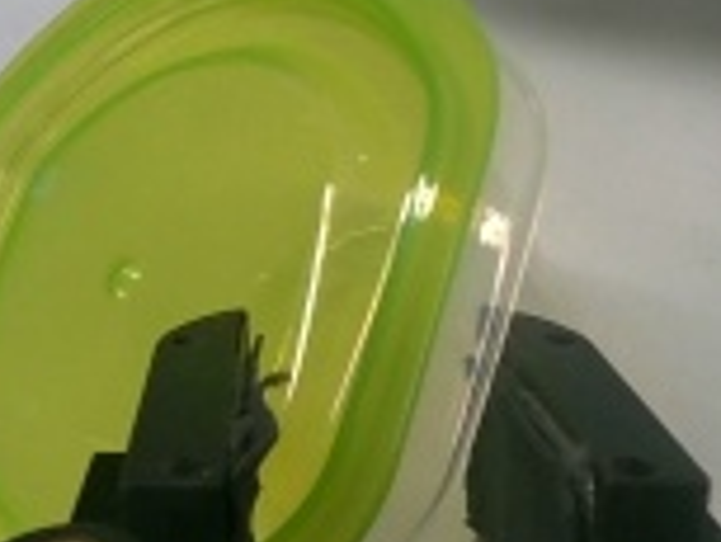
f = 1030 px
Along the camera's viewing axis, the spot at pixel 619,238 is 16.5 cm out.
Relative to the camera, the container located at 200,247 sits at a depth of 13.8 cm.
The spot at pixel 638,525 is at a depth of 7.3 cm.
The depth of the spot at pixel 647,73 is 17.5 cm.
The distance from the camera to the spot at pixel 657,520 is 7.3 cm.
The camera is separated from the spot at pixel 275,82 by 14.3 cm.
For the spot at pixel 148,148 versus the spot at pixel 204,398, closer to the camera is the spot at pixel 204,398.
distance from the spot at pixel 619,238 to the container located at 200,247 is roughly 6.8 cm
